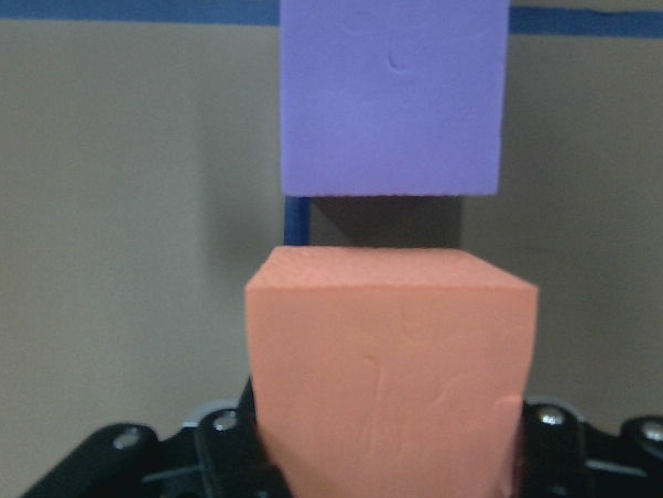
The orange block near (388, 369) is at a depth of 11 cm.
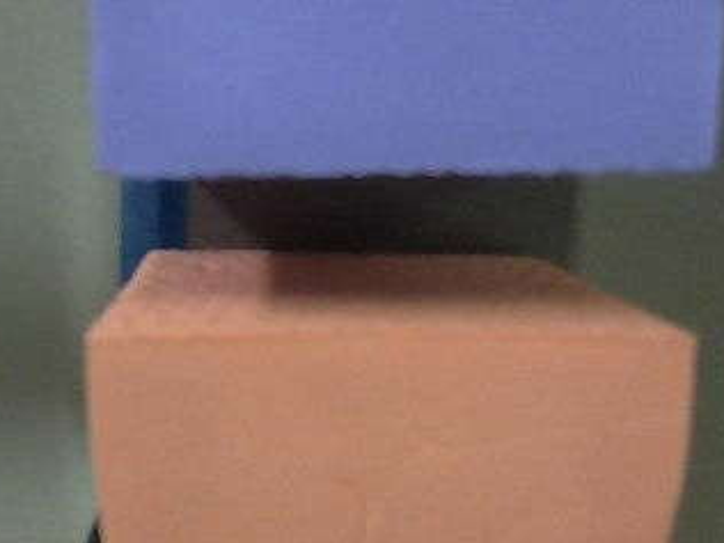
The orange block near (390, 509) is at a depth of 11 cm.
